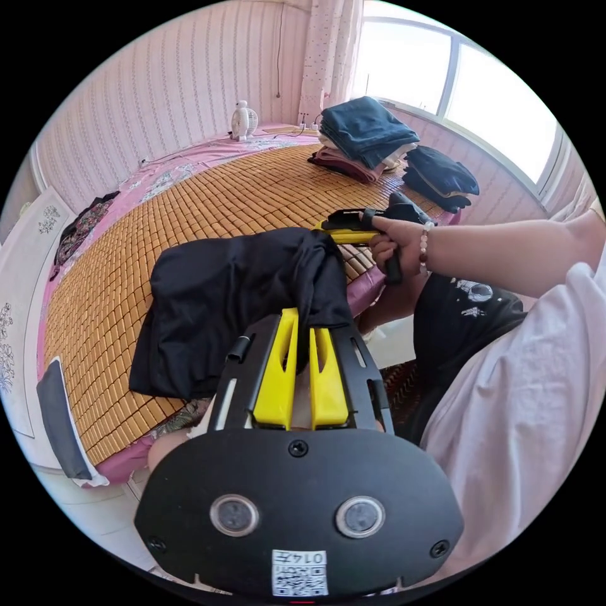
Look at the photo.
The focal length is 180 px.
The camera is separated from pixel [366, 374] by 7.7 centimeters.
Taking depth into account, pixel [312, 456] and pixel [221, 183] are 72.8 centimeters apart.
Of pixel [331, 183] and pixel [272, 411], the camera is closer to pixel [272, 411].
